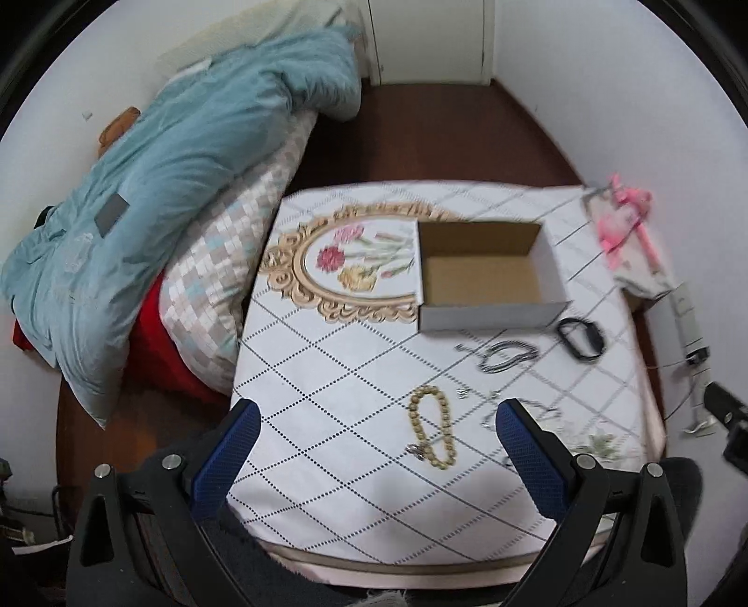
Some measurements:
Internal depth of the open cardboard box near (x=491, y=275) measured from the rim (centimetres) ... 6.3
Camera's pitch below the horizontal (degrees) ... 62
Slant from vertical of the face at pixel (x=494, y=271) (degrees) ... 90
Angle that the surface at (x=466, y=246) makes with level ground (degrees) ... 85
